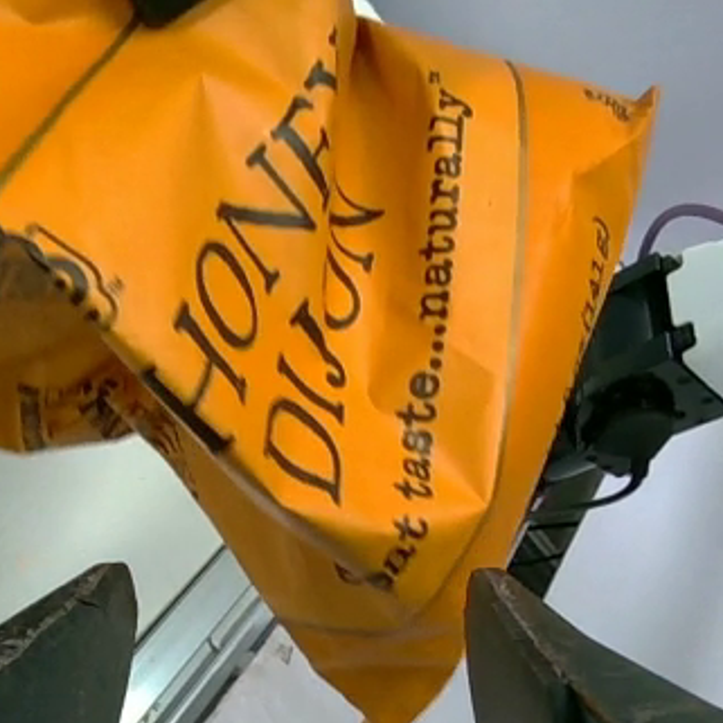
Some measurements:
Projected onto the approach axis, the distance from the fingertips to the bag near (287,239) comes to 0.043 meters.
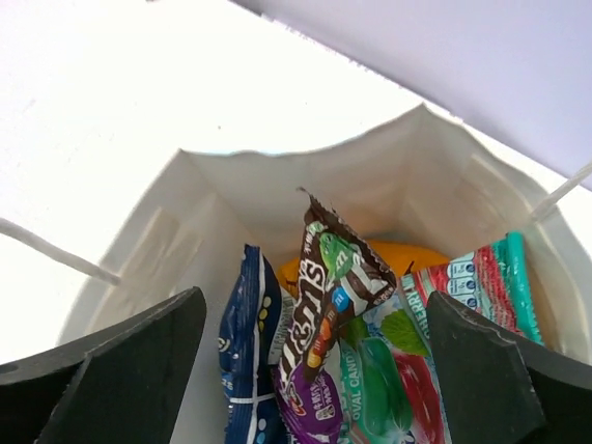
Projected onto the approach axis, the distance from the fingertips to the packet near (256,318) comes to 0.026 meters.
